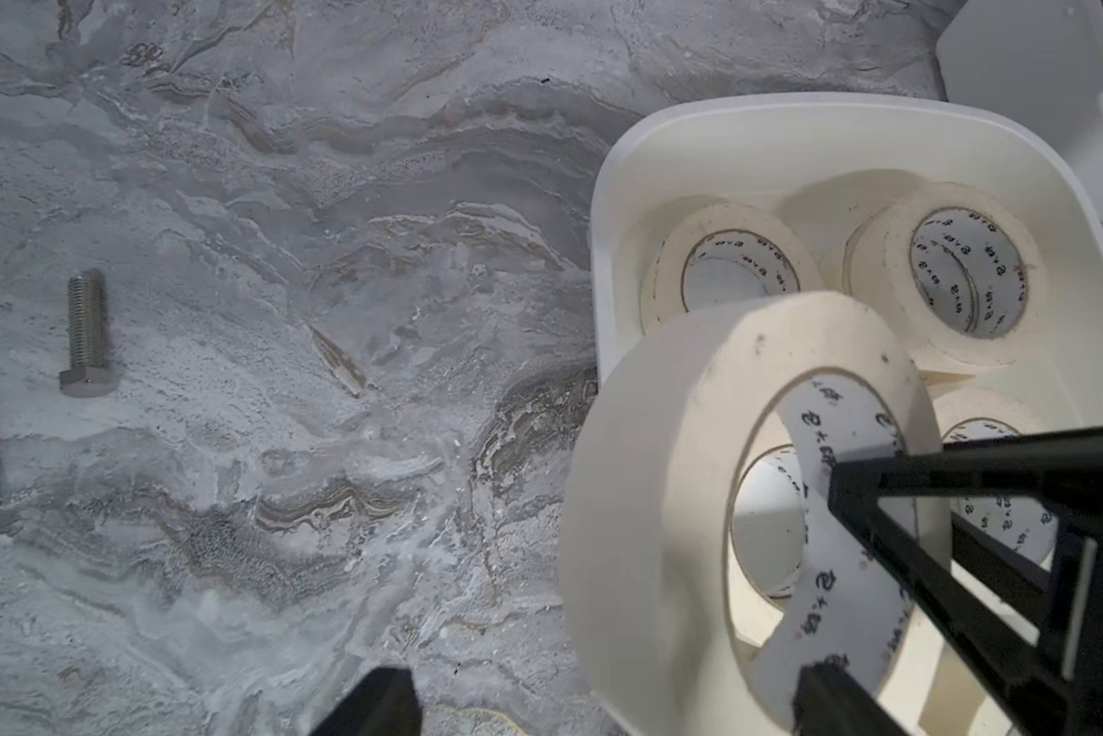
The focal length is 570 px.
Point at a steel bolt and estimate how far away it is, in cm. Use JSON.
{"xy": [86, 333], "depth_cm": 31.2}
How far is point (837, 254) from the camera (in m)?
0.379
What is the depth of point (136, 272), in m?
0.337
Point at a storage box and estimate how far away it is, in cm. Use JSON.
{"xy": [820, 109], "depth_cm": 34.6}
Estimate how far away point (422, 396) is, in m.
0.346
